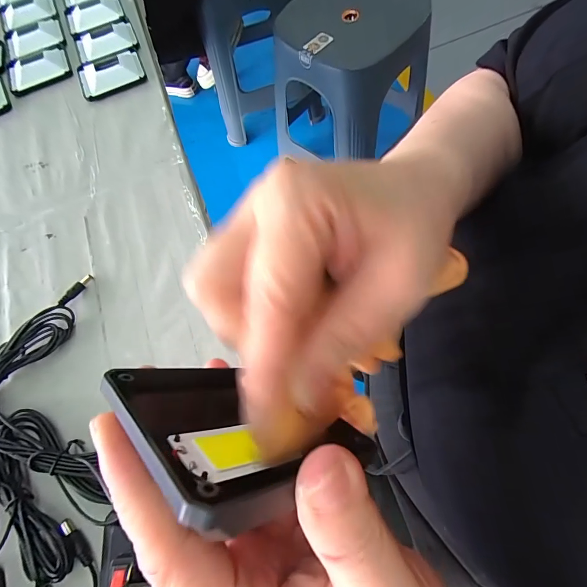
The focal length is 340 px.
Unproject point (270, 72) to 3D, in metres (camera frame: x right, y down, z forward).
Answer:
(-0.099, -0.952, 1.475)

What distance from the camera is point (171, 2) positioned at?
34.43 inches

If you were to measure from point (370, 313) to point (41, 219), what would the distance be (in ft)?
1.31

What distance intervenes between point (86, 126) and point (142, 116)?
0.07 metres

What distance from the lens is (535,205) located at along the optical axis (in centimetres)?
17.6

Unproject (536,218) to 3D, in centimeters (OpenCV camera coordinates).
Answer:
(12.3, -3.8, 17.4)

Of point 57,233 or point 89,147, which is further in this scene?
point 89,147

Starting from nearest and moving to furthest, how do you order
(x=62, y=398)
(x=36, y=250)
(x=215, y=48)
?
(x=62, y=398) < (x=36, y=250) < (x=215, y=48)

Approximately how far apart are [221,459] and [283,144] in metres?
1.14

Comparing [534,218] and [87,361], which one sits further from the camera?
[87,361]

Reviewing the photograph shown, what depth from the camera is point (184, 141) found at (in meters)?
1.35

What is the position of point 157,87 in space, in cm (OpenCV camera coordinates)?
(-17.1, -25.9, 43.0)

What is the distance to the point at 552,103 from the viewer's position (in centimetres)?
19.1

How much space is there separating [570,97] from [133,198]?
37.1 cm

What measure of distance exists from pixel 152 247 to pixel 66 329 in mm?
107

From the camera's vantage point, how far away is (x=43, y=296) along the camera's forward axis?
33.1 cm

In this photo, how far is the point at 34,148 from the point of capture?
1.330 feet

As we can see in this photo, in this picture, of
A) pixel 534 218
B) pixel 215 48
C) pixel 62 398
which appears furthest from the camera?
pixel 215 48

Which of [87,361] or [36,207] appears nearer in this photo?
[87,361]

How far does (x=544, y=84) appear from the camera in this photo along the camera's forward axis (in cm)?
19.6

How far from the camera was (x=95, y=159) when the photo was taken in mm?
389

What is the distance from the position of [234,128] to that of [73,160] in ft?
3.47

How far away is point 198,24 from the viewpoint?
958mm
